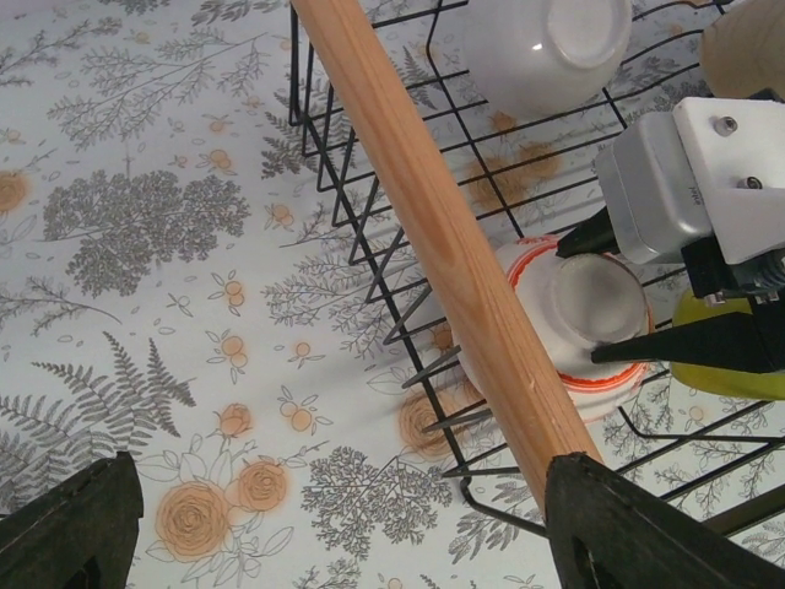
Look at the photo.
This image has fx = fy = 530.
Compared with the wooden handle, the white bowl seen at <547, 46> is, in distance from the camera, farther.
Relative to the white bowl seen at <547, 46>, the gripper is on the left.
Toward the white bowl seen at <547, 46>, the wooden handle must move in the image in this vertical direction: up.
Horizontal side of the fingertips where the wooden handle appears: right
